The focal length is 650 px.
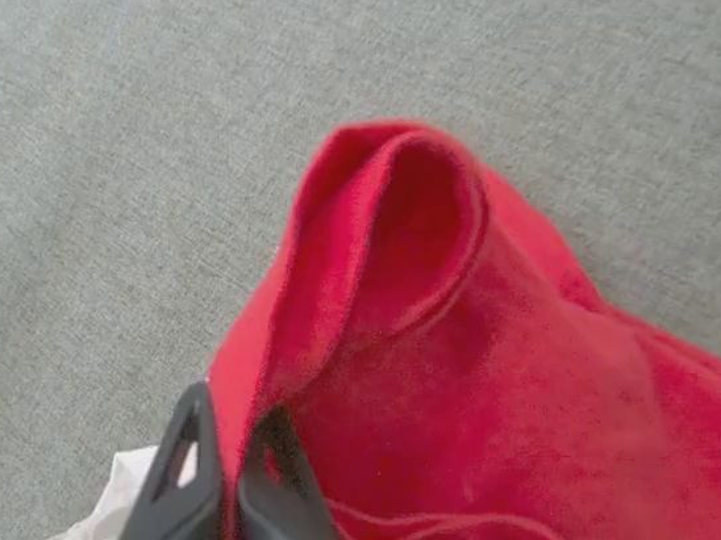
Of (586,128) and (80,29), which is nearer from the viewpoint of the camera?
(586,128)

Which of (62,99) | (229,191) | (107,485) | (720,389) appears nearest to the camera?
(720,389)

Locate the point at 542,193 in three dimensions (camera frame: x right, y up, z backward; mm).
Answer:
(49, 20, -194)

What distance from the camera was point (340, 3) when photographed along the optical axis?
0.803 ft

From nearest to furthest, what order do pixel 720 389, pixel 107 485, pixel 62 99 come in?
pixel 720 389, pixel 107 485, pixel 62 99

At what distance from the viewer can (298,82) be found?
0.233m

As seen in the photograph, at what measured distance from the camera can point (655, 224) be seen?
0.606 feet

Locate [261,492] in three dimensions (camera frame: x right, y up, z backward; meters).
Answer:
(-0.012, -0.027, -0.078)

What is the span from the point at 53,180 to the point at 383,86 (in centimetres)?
13.0

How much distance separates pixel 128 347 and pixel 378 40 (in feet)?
0.442

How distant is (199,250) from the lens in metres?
0.213

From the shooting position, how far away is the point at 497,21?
224 mm

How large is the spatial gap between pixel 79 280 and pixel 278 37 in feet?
0.379

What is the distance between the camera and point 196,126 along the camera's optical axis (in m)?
0.234

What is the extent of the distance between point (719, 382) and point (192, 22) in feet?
0.709

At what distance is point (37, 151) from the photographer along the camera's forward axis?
249mm

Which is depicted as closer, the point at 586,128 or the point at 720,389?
the point at 720,389

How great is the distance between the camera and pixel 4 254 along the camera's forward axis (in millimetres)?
236

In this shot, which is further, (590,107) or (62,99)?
(62,99)

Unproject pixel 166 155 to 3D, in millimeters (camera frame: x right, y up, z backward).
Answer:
(-71, 42, -232)

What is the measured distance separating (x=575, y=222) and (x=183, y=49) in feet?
0.525

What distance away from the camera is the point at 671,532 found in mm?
145

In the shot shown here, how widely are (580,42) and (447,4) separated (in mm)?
46
